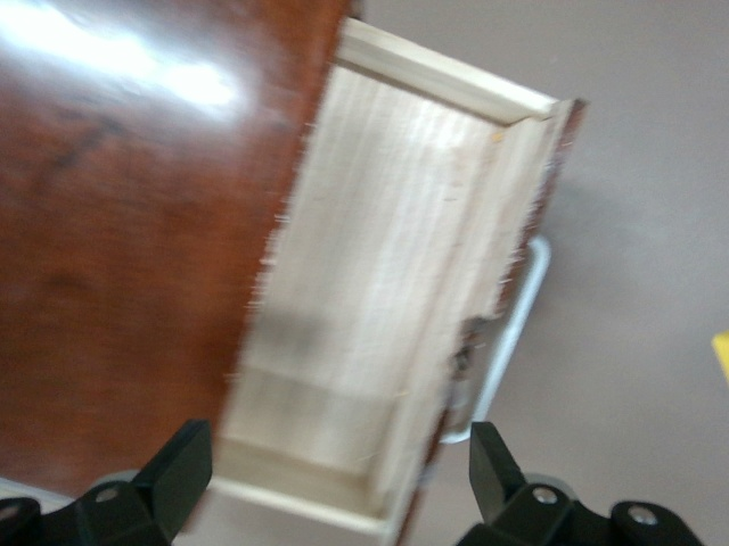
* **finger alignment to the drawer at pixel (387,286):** 26 mm to the right / 39 mm up.
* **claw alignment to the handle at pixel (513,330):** 115 mm to the right / 10 mm up.
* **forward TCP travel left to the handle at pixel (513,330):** 157 mm.
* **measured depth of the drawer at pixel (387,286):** 353 mm.
